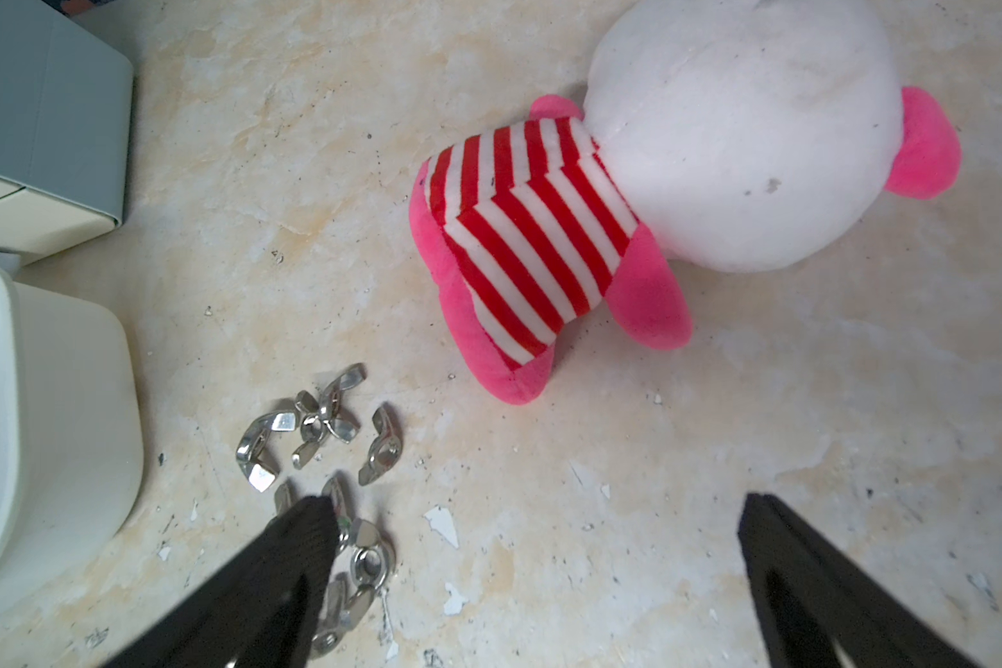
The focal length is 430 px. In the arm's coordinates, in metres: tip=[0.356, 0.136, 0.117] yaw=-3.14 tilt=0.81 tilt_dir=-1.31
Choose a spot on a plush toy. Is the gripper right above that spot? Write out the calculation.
Plush toy: at (752, 126)
Where the gripper would land: (581, 473)
Error right in the image ≈ 0.065 m
Error up in the image ≈ 0.102 m
Image right, in the arm's axes = (cos(yaw), sin(yaw)) = (cos(-3.14), sin(-3.14)) = (-1.000, -0.002)
Image up, in the arm's axes = (-sin(yaw), cos(yaw)) = (0.002, -1.000)
Move = error right × image right + error up × image up = 0.065 × (-1.000, -0.002) + 0.102 × (0.002, -1.000) = (-0.065, -0.102) m
Goal = tip + move = (0.356, 0.136) + (-0.065, -0.102) = (0.291, 0.034) m
Length of the move = √((-0.065)² + (-0.102)²) = 0.121 m
Lined up (within 0.02 m)? 0.121 ≥ 0.02, so no
